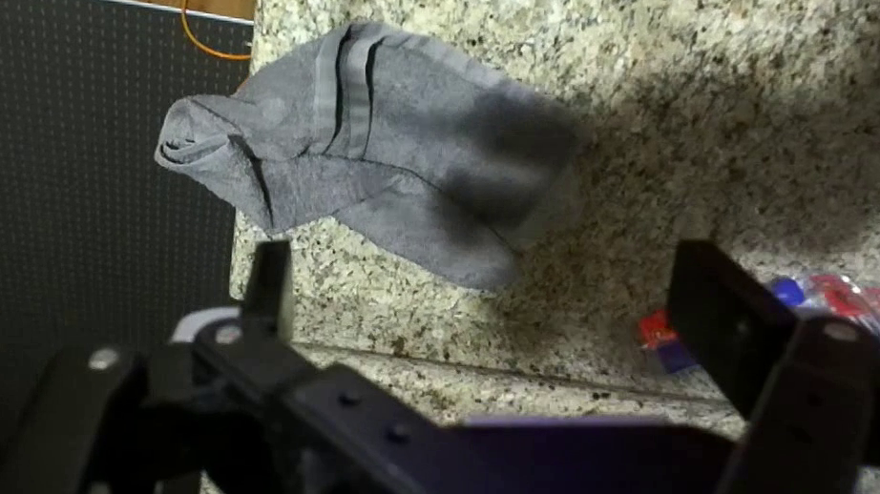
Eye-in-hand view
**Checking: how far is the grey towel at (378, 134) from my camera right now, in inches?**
26.1 inches

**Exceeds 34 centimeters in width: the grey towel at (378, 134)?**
no

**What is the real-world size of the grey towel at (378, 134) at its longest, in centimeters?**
38.0 centimeters

